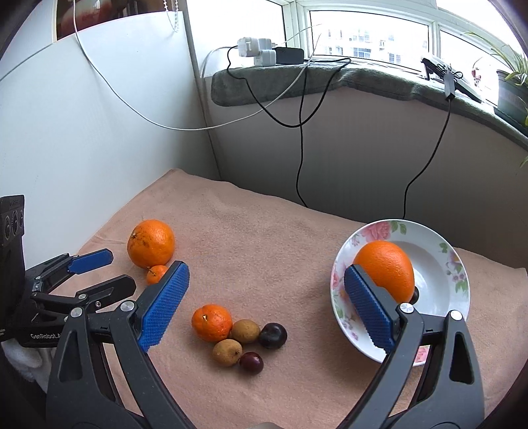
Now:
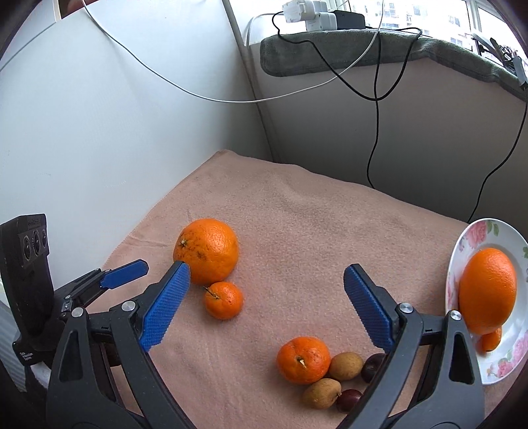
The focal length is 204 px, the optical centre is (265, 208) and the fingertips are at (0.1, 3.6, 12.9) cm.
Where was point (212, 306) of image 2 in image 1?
[151, 281]
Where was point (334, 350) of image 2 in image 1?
[237, 319]
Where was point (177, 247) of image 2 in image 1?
[130, 238]
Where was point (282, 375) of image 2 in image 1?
[196, 334]
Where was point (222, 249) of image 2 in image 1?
[160, 240]
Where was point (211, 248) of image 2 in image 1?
[153, 239]
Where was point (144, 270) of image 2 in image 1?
[109, 259]
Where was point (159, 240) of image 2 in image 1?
[119, 239]
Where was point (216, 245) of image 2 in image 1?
[157, 237]
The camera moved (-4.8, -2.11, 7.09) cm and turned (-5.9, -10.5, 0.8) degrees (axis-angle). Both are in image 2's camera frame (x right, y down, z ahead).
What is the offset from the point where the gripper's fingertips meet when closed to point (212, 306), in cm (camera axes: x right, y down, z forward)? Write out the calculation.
Same point in image 1: (151, 281)
Lens distortion: too large to triangulate
Depth ≈ 16.4 cm
Right of the camera ≈ -4.7 cm
Down from the camera ≈ 8.9 cm
From the fingertips = (right, down, depth) − fingertips = (-4.7, 8.9, 16.4) − (0.1, 3.6, 12.9) = (-4.8, 5.3, 3.5) cm
If I closed now, would that point be between the fingertips? no
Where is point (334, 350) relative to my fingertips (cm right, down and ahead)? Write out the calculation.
Same point in image 1: (237, 319)
Lens distortion: too large to triangulate
Depth ≈ 13.1 cm
Right of the camera ≈ 5.7 cm
Down from the camera ≈ 11.8 cm
From the fingertips = (right, down, depth) − fingertips = (5.7, 11.8, 13.1) − (0.1, 3.6, 12.9) = (5.6, 8.2, 0.2) cm
If I closed now, would that point be between the fingertips? no
